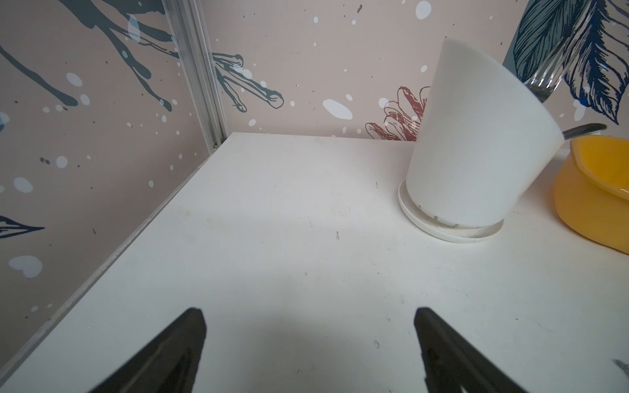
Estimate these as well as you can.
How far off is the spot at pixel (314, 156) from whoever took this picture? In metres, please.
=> 0.405 metres
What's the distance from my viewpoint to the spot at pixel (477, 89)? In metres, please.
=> 0.172 metres
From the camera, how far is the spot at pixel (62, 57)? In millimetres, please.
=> 233 millimetres
